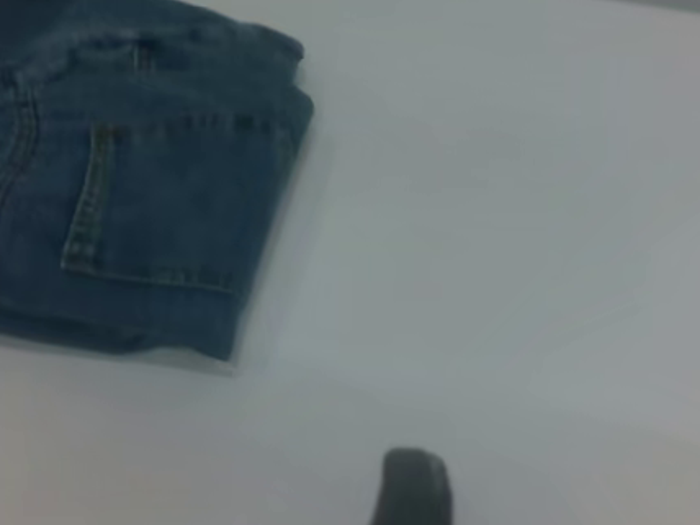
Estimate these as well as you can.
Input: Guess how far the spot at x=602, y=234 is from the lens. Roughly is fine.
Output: 569 millimeters.
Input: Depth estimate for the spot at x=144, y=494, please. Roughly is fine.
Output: Around 460 millimeters.
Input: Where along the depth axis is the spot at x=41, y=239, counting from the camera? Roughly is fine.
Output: Maybe 541 millimeters.
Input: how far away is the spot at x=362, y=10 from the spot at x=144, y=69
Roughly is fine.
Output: I get 168 millimeters.
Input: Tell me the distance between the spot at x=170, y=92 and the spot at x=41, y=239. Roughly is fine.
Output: Best guess: 124 millimeters.
